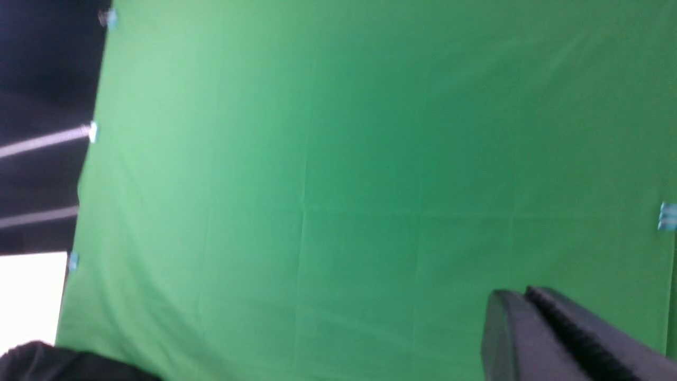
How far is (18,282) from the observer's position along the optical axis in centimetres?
96.6

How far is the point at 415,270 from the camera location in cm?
67.7

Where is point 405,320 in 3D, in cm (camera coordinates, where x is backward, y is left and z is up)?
(-67.9, -8.1, -17.1)

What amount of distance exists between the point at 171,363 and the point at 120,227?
0.865ft

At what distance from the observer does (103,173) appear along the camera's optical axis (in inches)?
35.45

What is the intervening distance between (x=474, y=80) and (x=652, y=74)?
0.212 metres

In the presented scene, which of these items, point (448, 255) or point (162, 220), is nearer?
point (448, 255)

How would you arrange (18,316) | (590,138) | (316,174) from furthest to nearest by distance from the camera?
(18,316) → (316,174) → (590,138)

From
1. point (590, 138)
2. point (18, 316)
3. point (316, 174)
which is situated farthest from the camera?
point (18, 316)

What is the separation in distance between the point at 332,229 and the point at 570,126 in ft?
1.163

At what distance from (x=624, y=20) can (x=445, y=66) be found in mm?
227

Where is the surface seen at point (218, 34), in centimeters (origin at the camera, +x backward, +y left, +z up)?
(-83.4, 22.5, 28.6)

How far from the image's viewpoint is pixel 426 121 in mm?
686

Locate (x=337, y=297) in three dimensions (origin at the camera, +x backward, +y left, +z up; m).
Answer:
(-0.717, 0.016, -0.147)

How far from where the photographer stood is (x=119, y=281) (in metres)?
0.866

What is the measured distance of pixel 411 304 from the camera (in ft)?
2.220

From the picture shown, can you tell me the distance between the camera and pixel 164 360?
80.7 centimetres

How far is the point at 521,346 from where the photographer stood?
0.087 meters

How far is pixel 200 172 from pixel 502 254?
1.671ft

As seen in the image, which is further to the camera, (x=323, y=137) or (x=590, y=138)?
(x=323, y=137)

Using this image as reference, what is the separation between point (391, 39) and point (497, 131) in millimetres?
211

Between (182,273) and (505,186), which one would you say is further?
(182,273)

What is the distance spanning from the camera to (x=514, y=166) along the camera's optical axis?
63.6cm
